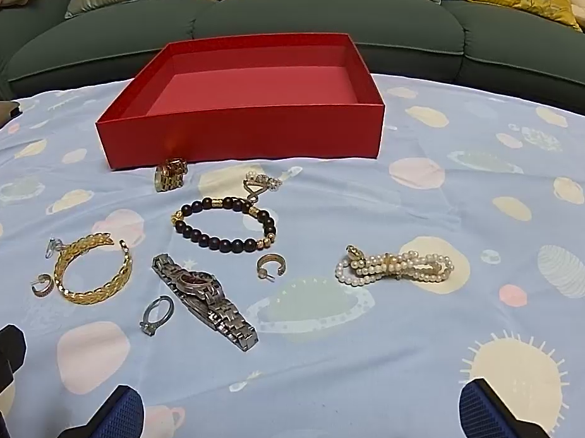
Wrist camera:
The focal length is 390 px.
I'd like to know the width of the long watch seen at 197,290. Report lengths in inches. Number only.
0.9
I want the one farther from the camera, the long watch seen at 197,290 or the red box seen at 295,93.
red box
